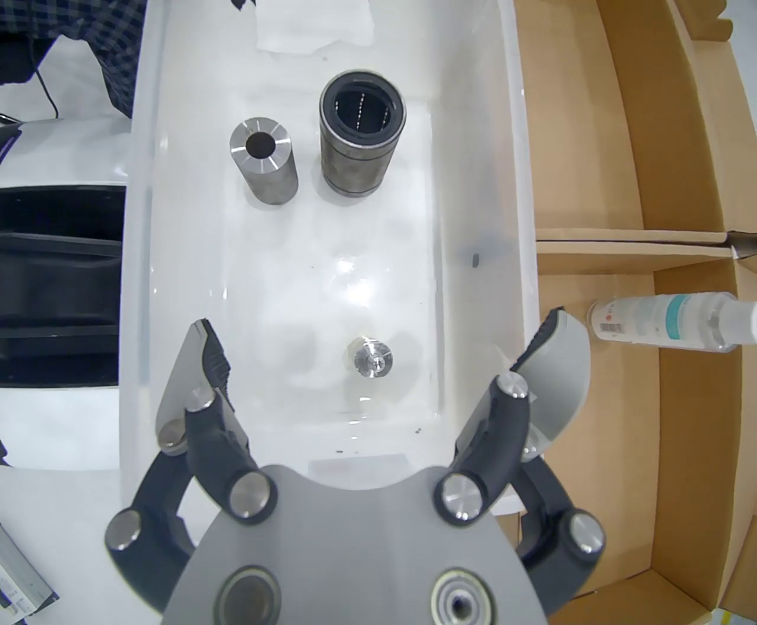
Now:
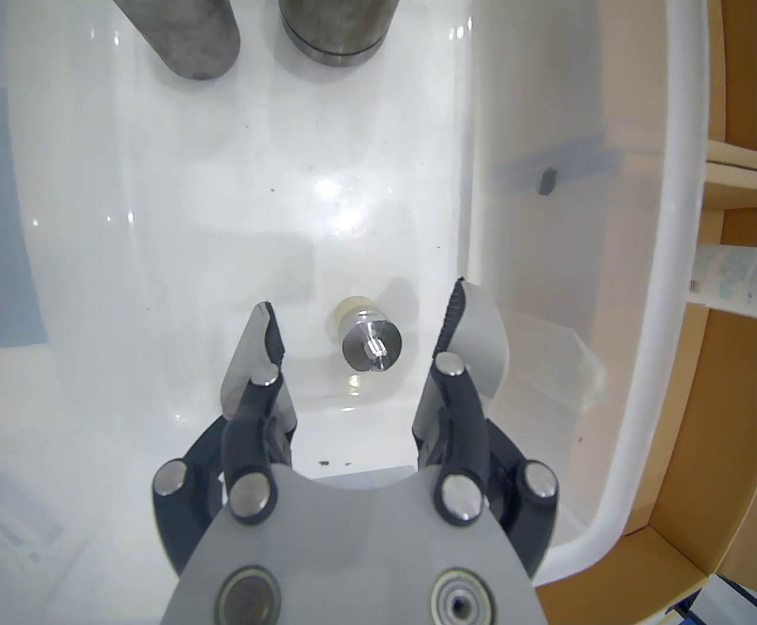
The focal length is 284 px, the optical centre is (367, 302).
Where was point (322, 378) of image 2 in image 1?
[339, 399]
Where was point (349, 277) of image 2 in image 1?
[360, 324]
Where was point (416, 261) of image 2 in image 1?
[405, 313]
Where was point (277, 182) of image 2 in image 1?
[315, 263]
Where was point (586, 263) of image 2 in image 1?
[496, 304]
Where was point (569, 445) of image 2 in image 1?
hidden
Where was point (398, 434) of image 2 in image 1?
[397, 451]
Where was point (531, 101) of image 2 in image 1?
[465, 216]
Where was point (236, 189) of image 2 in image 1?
[290, 267]
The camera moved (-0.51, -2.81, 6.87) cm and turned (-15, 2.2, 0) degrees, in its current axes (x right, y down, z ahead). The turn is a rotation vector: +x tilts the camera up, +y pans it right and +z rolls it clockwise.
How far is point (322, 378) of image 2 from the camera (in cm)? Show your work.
Match in image 1: (339, 399)
Lens distortion: small
Corrected for the turn = (339, 399) rotated by (15, -2.2, 0) degrees = (330, 321)
Disparity in y = 321 - 378 = -57 px
Pixels from centre = 321 - 302 = 19 px
Depth = (focal length × move down - pixels from centre × move ahead) / disparity = (284 × (-2.81) - 19 × 6.87) / (-57) = (-798.04 - 130.53) / (-57) = -928.57 / (-57) = 16.3 cm
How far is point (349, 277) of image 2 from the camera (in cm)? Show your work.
Match in image 1: (360, 324)
Lens distortion: small
Corrected for the turn = (360, 324) rotated by (15, -2.2, 0) degrees = (349, 249)
Disparity in y = 249 - 277 = -28 px
Pixels from centre = 249 - 302 = -53 px
Depth = (focal length × move down - pixels from centre × move ahead) / disparity = (284 × (-2.81) - (-53) × 6.87) / (-28) = (-798.04 - (-364.11)) / (-28) = -433.93 / (-28) = 15.5 cm
